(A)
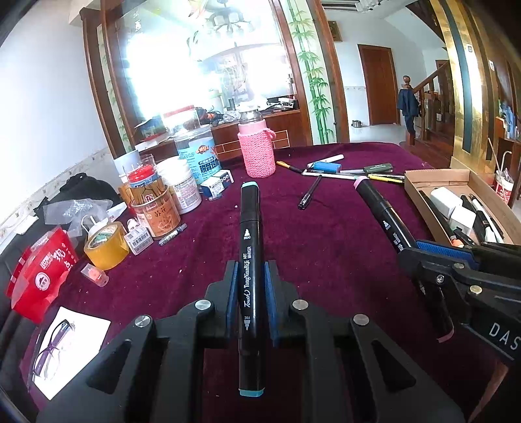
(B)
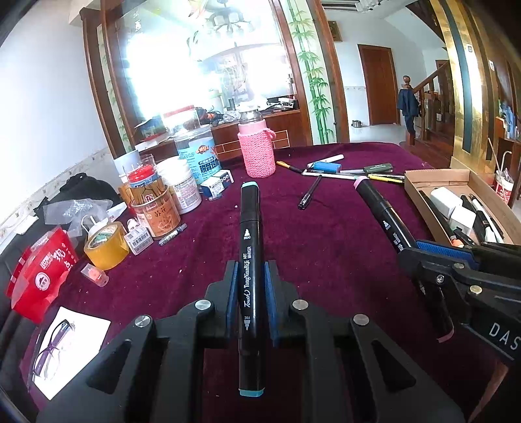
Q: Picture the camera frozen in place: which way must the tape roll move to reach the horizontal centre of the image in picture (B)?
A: right
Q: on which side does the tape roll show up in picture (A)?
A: left
